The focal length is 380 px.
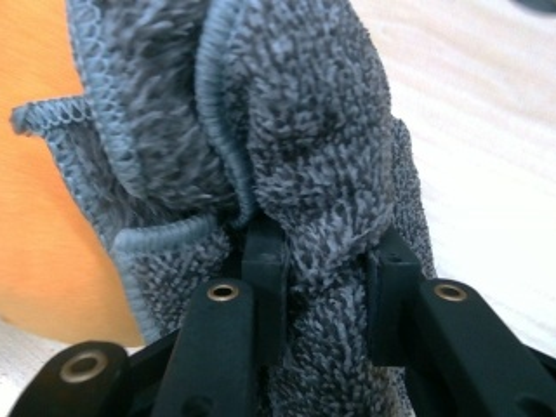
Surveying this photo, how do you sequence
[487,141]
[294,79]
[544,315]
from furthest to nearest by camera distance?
[487,141] → [544,315] → [294,79]

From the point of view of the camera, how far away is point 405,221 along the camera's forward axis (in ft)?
0.342

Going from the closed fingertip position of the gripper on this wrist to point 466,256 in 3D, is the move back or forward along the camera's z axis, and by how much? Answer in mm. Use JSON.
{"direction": "forward", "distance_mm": 58}

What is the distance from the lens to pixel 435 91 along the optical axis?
0.208m

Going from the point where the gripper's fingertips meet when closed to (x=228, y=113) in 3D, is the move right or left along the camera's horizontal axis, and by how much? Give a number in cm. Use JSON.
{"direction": "left", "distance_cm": 1.9}

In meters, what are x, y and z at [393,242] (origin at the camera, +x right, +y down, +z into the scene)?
(0.025, 0.007, 0.082)

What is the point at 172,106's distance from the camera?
0.074m

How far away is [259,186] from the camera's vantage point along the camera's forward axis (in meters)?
0.079

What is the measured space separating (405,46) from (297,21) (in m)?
0.179

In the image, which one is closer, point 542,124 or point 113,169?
point 113,169

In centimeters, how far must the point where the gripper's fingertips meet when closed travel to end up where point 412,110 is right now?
12.6

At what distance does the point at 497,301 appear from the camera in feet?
0.530

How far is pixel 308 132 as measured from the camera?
73 mm

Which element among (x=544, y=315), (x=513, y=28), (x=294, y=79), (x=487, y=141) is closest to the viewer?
(x=294, y=79)

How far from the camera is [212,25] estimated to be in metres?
0.069

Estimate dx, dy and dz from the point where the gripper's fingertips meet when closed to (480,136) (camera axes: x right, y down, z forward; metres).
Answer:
(0.096, -0.044, 0.083)

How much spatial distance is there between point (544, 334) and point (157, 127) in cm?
17.2

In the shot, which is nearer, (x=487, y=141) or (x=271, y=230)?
(x=271, y=230)

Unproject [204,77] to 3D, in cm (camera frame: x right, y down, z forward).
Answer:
(-1.4, -2.5, 7.1)

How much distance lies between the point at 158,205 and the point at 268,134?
3.2 cm

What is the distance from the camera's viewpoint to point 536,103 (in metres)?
0.202

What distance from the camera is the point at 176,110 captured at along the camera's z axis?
74 millimetres

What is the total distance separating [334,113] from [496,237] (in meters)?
0.138

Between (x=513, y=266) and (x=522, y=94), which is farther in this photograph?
(x=522, y=94)

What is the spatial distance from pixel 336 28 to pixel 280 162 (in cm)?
2.8

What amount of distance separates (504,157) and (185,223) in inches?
6.84

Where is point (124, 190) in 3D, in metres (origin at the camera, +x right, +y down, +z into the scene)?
(-0.035, -0.004, 0.086)
